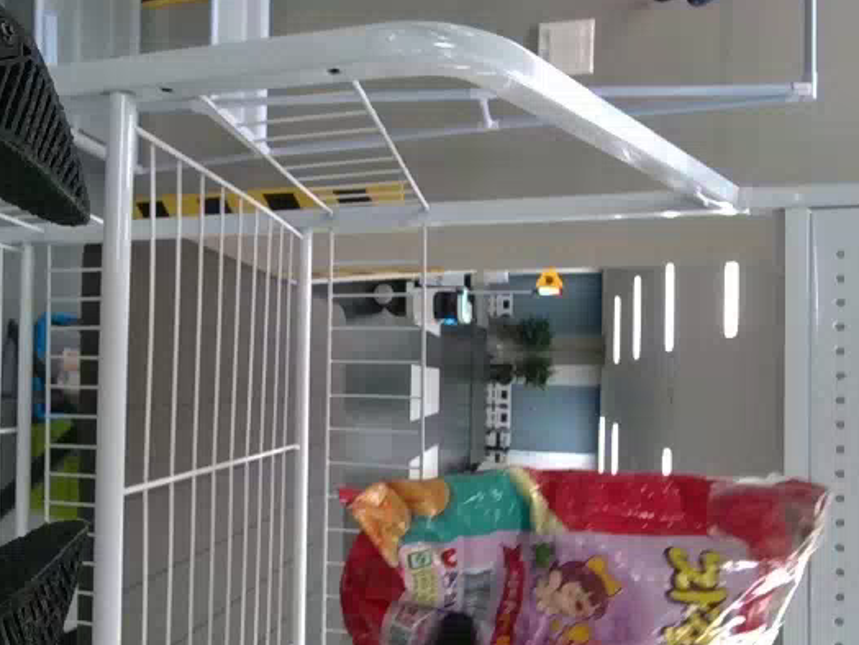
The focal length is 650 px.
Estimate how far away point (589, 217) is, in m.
0.466
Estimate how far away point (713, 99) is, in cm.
120.2
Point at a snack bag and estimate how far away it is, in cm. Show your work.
Location: (584, 601)
Edges: (342, 607), (781, 623)
Span in pixels = √((781 - 342)² + (623 - 607)²) = 439 px
Actual span ≈ 21.5 cm
Distance from the camera = focal length · actual span / span in pixels = 650 · 21.5 / 439 = 31.8 cm
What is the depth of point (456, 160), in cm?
150.2
